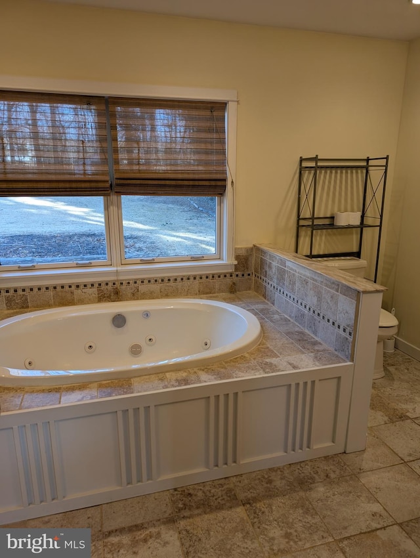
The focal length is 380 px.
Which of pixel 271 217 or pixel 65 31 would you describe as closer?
pixel 65 31

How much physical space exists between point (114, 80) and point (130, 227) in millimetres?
998

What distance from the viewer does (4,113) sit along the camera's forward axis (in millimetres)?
2455

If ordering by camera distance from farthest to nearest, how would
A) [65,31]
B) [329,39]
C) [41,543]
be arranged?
[329,39], [65,31], [41,543]

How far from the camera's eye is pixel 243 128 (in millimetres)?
2877

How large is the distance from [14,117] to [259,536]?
8.98 ft

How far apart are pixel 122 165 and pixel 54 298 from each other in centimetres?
108

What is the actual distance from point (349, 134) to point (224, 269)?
150 cm

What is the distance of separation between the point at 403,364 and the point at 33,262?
3021 mm

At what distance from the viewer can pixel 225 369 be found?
1986 mm

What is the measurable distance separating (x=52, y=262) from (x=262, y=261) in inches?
62.5

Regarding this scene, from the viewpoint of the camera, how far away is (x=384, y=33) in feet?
9.44

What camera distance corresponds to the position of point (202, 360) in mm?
2010

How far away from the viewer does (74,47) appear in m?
2.46

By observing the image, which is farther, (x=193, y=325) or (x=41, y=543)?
(x=193, y=325)

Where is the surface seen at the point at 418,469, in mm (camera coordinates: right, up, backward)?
(1113, -1014, -2051)

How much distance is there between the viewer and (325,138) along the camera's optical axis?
3.07 meters

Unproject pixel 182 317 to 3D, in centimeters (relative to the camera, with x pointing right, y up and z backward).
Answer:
(-21, -29, -285)

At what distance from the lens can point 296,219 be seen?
3.16 metres

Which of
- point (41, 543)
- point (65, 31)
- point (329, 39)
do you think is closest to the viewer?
point (41, 543)

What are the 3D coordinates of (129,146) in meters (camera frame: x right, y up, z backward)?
(-0.57, 0.94, -2.70)

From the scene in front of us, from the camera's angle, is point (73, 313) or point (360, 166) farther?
point (360, 166)

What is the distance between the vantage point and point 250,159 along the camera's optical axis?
116 inches
